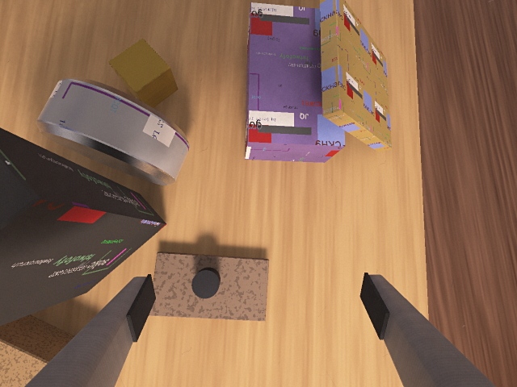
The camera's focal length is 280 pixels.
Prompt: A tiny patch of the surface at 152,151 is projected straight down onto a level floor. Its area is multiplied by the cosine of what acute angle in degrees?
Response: 50 degrees.

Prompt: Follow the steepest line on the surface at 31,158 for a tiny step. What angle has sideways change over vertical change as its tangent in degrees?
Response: 0 degrees.

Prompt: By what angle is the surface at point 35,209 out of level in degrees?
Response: 89 degrees.

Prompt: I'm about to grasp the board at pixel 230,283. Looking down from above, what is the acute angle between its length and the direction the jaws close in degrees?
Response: 5 degrees.

